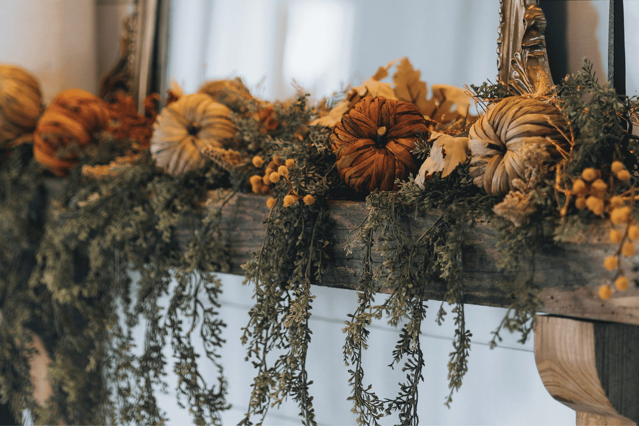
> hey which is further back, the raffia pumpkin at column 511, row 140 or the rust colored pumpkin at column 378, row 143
rust colored pumpkin
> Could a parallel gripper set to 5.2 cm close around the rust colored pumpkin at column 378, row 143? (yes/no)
no
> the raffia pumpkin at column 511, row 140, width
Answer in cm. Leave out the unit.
9.0
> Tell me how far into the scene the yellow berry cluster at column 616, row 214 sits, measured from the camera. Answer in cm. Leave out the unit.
41.3
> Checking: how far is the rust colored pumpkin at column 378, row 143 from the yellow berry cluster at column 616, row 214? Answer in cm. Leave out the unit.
22.7
